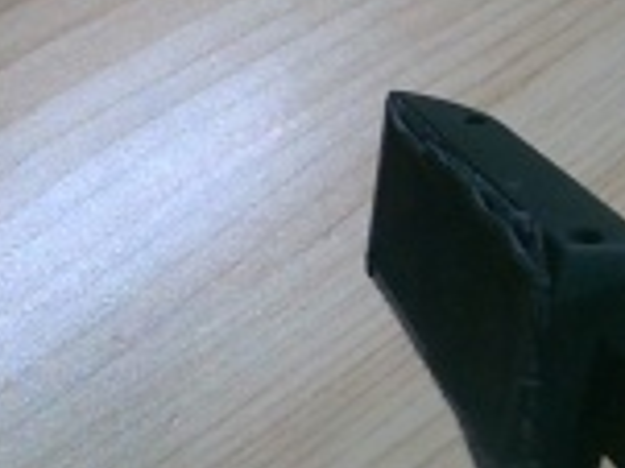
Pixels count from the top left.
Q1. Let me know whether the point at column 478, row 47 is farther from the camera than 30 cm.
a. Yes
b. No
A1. b. No

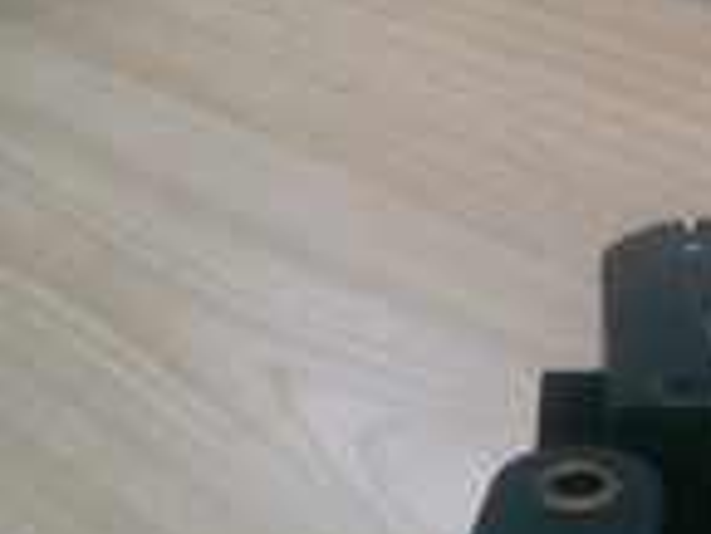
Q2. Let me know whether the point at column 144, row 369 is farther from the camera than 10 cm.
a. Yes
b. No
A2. a. Yes

